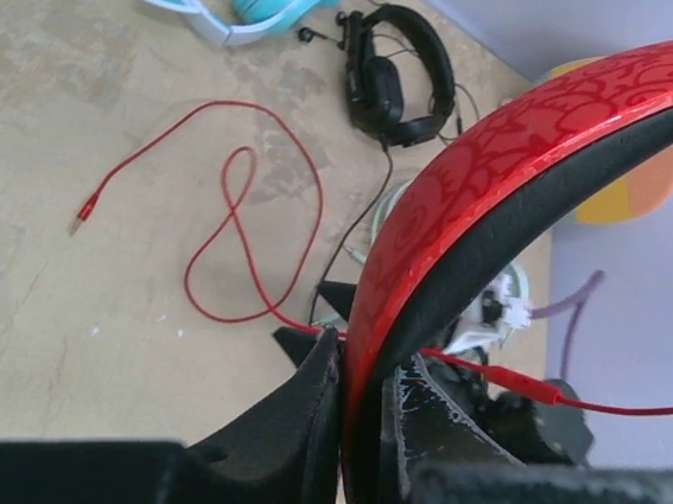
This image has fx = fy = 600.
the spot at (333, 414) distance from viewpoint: 11 cm
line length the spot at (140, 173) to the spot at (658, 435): 77 cm
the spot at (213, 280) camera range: 57 cm
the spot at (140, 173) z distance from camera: 53 cm
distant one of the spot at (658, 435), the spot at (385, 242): The spot at (658, 435)
